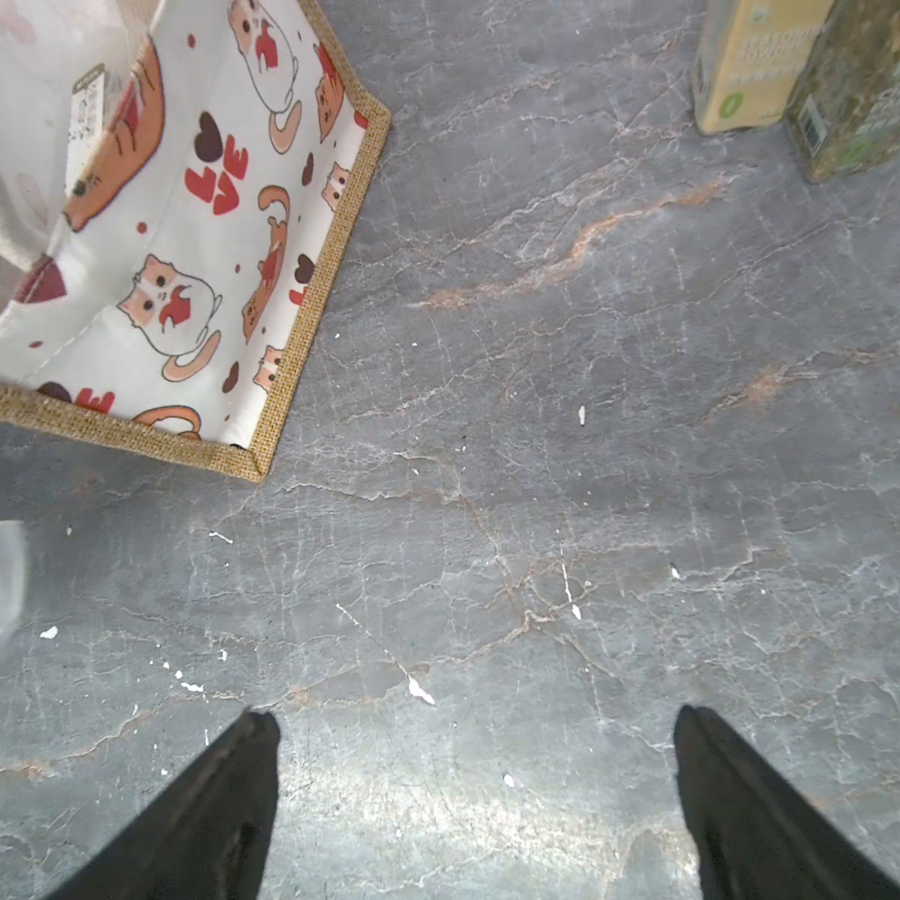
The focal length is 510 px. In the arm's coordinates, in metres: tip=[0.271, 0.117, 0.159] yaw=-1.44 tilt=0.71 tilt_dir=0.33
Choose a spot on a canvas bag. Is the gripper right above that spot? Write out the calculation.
Canvas bag: pixel (214, 208)
Going straight down, the gripper lands at: (533, 638)
Gap right in the image ≈ -0.116 m
Gap up in the image ≈ 0.160 m
Image right, in the arm's axes = (cos(yaw), sin(yaw)) = (cos(-1.44), sin(-1.44)) = (0.130, -0.991)
Image up, in the arm's axes = (-sin(yaw), cos(yaw)) = (0.991, 0.130)
Move = gap right × image right + gap up × image up = -0.116 × (0.130, -0.991) + 0.160 × (0.991, 0.130) = (0.143, 0.136) m
Target = tip + move = (0.271, 0.117) + (0.143, 0.136) = (0.414, 0.253) m
Distance to move = √(0.143² + 0.136²) = 0.197 m
Lined up (within 0.02 m)? 0.197 ≥ 0.02, so no
